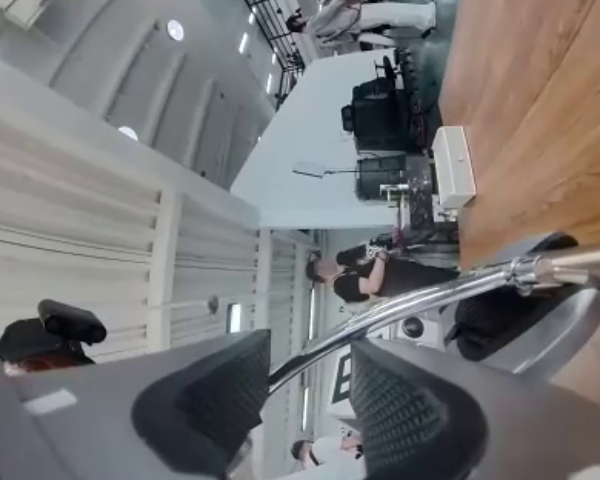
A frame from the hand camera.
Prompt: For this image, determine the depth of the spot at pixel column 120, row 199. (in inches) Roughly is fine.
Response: Maybe 64 inches.

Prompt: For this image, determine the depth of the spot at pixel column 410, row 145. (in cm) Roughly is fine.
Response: Roughly 286 centimeters.

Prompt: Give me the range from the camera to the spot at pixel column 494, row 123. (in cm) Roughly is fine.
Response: Estimated at 43 centimeters.

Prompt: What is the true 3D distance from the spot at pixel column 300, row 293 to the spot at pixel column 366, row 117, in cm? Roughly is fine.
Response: Estimated: 369 centimeters.

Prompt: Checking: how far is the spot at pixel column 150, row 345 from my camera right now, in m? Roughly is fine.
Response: I'd say 1.85 meters.

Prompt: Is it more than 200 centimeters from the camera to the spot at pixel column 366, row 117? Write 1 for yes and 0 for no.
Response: 1

